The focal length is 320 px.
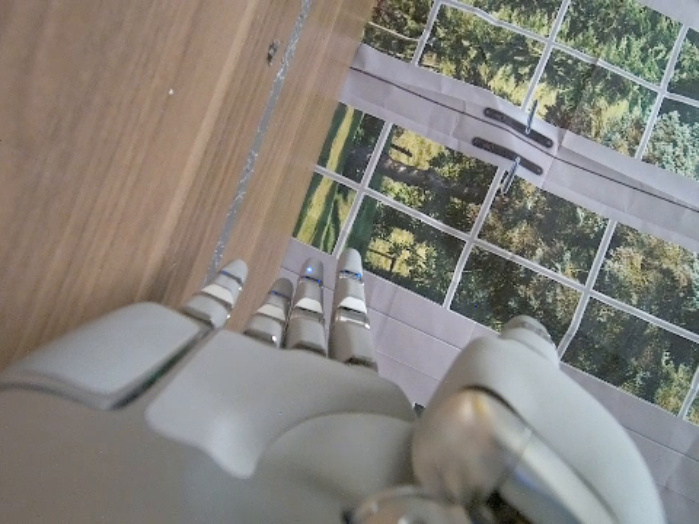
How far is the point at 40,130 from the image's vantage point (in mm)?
111

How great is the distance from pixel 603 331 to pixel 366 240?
0.408 meters

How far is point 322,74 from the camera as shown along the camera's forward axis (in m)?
0.414

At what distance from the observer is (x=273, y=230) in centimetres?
41.9

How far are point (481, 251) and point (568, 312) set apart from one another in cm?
16.7

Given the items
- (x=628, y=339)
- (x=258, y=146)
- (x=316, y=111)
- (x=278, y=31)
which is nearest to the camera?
(x=278, y=31)

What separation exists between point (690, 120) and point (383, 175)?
1.663 ft

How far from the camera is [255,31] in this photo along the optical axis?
22.4 cm

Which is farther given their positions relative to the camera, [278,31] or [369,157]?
[369,157]

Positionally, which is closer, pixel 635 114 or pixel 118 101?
pixel 118 101

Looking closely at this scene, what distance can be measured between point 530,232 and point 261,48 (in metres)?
0.472

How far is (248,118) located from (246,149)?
0.91 inches

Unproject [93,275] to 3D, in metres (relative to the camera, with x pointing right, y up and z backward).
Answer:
(-0.118, -0.006, -0.154)

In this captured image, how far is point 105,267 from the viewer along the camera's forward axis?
0.158 metres

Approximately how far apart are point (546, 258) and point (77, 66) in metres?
0.586

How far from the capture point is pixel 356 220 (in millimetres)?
547

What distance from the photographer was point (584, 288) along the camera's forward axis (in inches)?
20.34

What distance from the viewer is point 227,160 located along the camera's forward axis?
0.801ft

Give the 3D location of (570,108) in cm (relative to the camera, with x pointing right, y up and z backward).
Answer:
(36.8, 23.6, -53.7)

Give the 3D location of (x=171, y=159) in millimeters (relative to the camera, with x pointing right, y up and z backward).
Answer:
(-97, 51, -181)

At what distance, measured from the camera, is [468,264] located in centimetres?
54.3

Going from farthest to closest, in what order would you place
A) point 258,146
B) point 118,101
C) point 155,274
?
1. point 258,146
2. point 155,274
3. point 118,101
